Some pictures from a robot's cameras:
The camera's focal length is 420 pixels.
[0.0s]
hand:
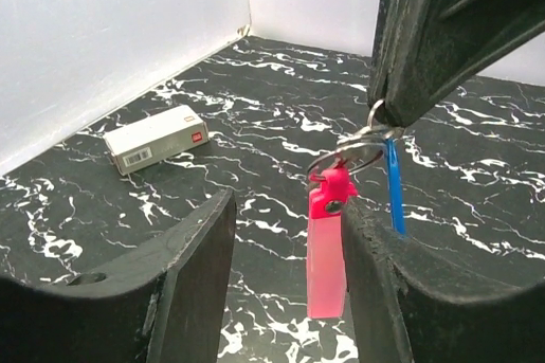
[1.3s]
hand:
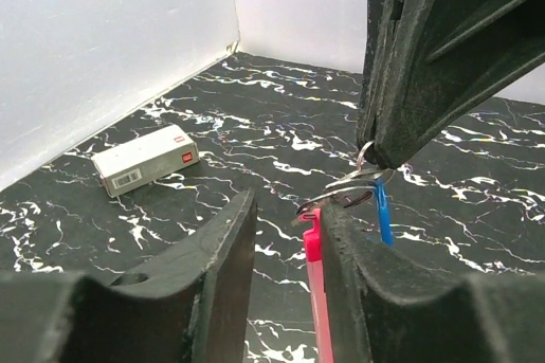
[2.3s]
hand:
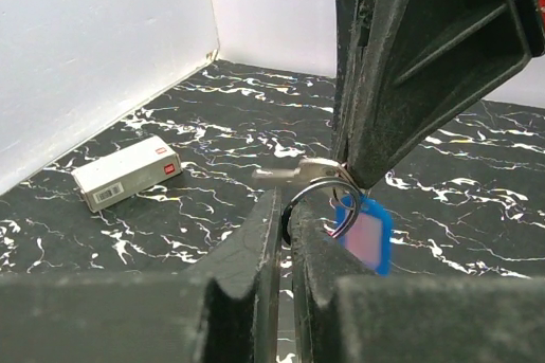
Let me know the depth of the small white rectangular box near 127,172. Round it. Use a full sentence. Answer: From where the picture was taken, the small white rectangular box near 127,172 is about 48 centimetres away.
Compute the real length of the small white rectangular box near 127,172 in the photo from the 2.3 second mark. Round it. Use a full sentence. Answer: The estimated length of the small white rectangular box near 127,172 in the photo from the 2.3 second mark is 11 centimetres.
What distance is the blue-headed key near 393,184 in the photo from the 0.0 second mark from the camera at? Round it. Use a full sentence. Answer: The image puts the blue-headed key near 393,184 in the photo from the 0.0 second mark at a depth of 15 centimetres.
